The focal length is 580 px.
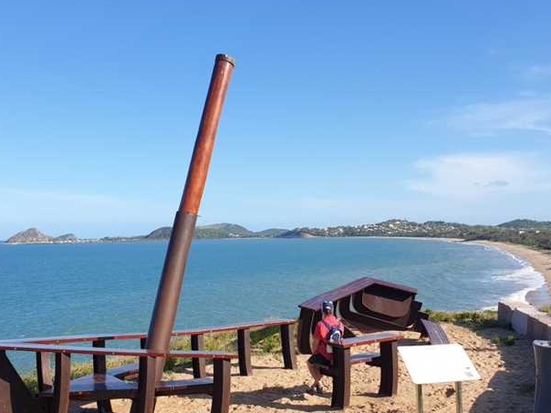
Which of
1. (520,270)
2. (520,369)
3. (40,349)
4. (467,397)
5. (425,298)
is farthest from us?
(520,270)

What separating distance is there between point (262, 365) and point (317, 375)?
2.13 metres

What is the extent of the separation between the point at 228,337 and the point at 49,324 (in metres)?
23.6

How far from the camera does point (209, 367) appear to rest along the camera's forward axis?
8745 mm

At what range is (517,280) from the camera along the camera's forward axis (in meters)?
47.8

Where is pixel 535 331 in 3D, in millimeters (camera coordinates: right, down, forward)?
(4480, 2159, 9833)

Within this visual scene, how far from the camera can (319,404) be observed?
650 cm

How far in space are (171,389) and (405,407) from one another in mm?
2531

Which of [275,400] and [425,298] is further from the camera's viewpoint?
[425,298]

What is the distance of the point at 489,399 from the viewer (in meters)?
6.37

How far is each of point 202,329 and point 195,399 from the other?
1195mm

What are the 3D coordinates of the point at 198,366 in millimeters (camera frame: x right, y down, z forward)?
(-947, 1979, 7200)

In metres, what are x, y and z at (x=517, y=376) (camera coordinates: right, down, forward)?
(3.15, 2.21, 7.43)

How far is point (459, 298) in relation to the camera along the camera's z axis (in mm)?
35864

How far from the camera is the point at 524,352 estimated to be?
29.4 feet

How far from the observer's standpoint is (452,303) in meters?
33.4

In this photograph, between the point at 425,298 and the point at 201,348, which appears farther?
the point at 425,298

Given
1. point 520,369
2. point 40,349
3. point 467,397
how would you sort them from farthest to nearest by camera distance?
point 520,369 > point 467,397 > point 40,349

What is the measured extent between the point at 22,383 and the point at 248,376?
3316 mm

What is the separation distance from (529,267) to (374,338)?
203ft

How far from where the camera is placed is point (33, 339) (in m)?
6.05

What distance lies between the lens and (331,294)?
975 centimetres

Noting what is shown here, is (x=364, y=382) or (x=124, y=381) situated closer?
(x=124, y=381)
